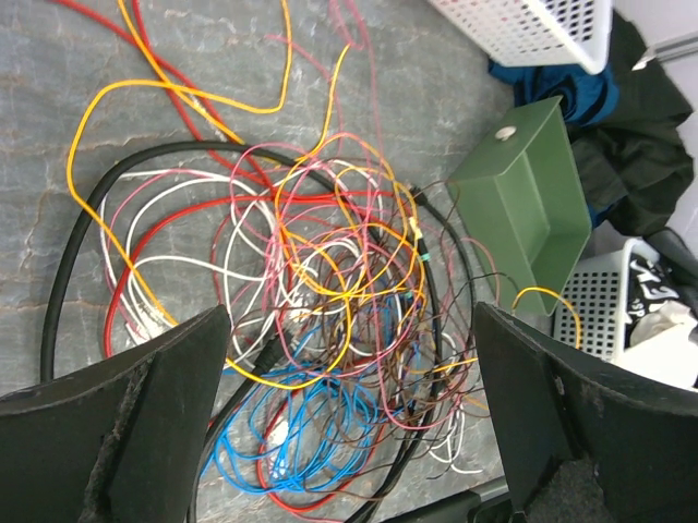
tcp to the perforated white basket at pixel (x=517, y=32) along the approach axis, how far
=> 36.1 cm
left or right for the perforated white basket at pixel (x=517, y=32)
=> right
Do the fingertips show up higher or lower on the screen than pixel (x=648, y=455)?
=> higher
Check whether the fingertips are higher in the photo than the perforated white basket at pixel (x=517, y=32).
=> no
